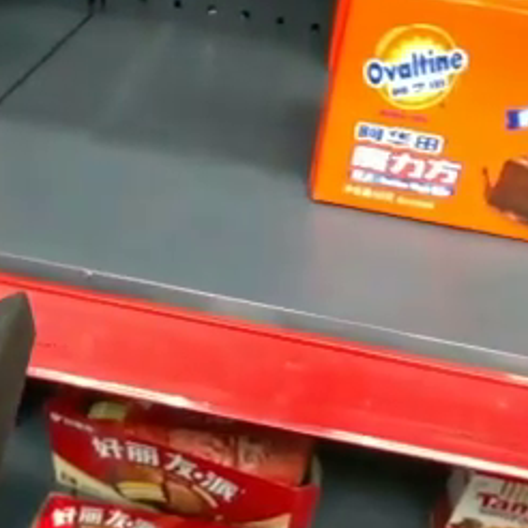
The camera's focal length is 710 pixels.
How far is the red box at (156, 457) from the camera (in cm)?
62.3
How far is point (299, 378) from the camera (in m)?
0.28
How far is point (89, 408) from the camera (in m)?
0.60
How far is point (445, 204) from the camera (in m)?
0.32
